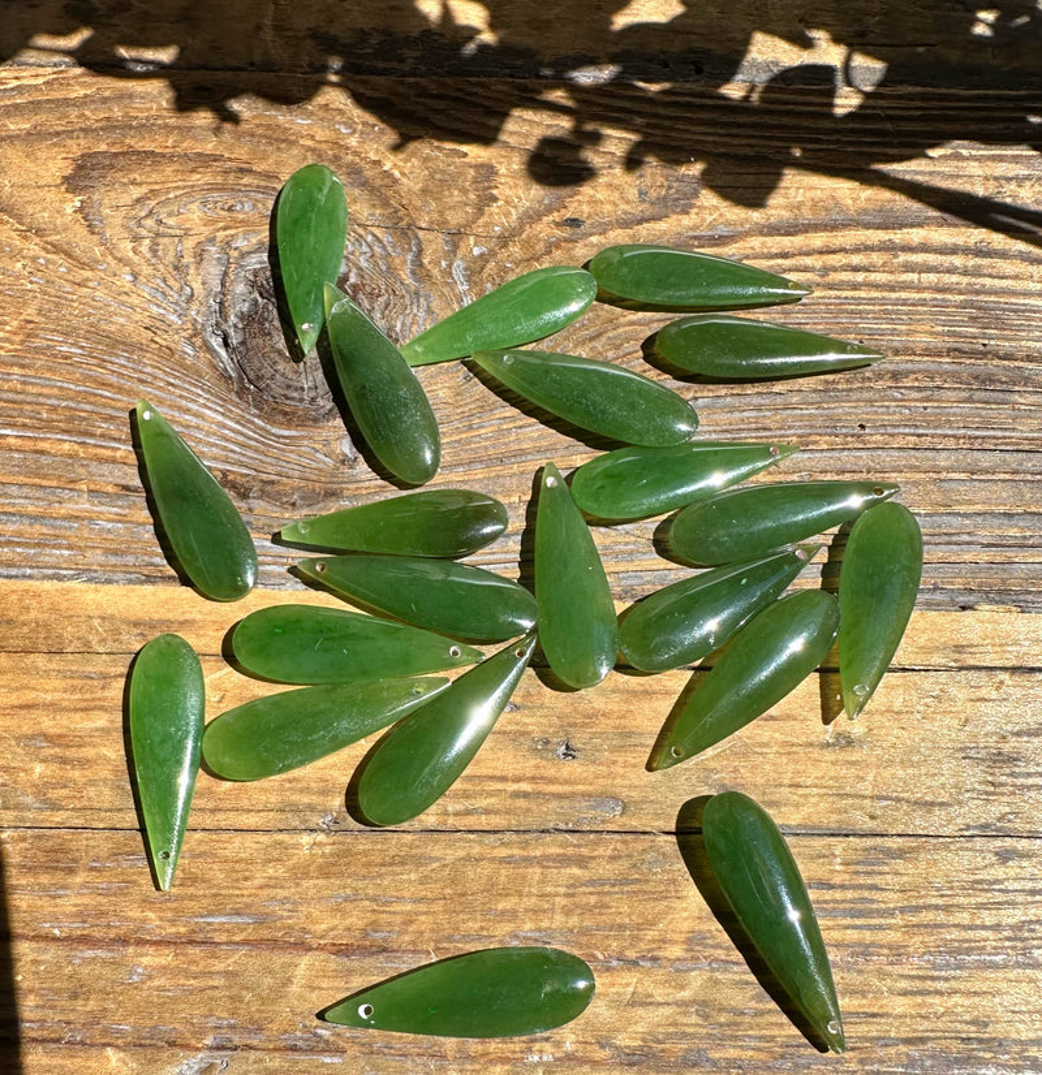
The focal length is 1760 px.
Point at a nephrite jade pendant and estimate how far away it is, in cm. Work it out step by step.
Location: (477, 994)
Opposite edges: (323, 1013), (591, 981)
Size in the image = √((591 − 323)² + (1013 − 981)²) = 270 px
Actual size ≈ 4.2 cm
Depth = focal length × actual size ÷ size in the image = 1760 × 4.2 ÷ 270 = 27.4 cm
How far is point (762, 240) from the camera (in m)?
0.305
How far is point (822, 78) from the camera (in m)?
0.311
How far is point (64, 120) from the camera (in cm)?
30.4
